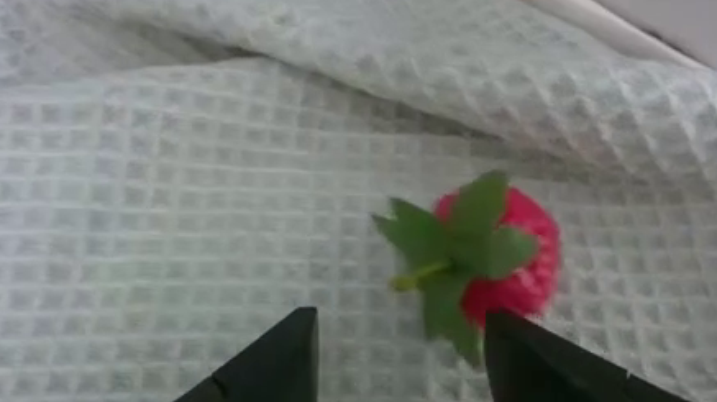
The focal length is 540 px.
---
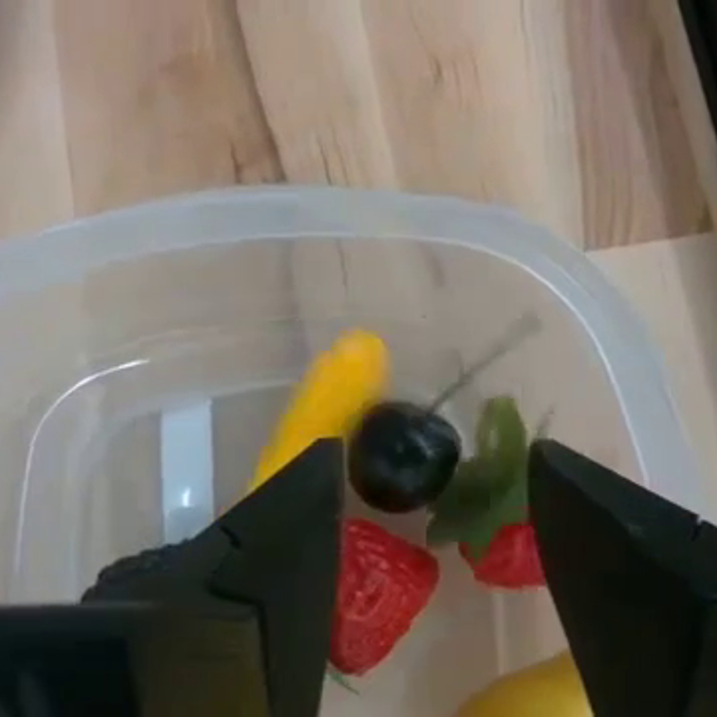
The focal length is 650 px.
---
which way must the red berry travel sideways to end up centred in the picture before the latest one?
left
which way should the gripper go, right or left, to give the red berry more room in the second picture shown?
left
